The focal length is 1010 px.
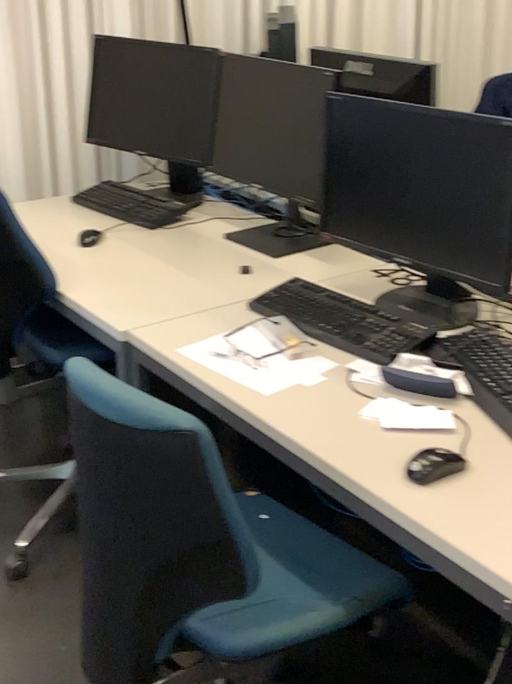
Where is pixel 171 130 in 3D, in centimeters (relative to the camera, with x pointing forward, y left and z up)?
(308, 26, 65)

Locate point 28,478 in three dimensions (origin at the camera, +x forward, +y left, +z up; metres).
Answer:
(3.07, 0.67, -0.40)

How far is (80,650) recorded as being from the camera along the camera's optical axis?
1.79 metres

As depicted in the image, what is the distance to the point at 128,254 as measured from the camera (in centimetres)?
276

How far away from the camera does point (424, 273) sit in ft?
7.99

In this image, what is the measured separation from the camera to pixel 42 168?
3.58m

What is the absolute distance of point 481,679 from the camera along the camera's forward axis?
7.23 ft

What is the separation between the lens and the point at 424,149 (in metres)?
2.17

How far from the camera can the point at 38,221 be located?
3.05 metres

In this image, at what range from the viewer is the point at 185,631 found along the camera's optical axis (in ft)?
5.96

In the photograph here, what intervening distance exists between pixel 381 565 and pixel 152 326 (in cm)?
71

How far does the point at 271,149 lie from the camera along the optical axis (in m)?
2.73

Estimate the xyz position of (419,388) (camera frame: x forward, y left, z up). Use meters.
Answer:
(1.97, -0.31, -0.09)
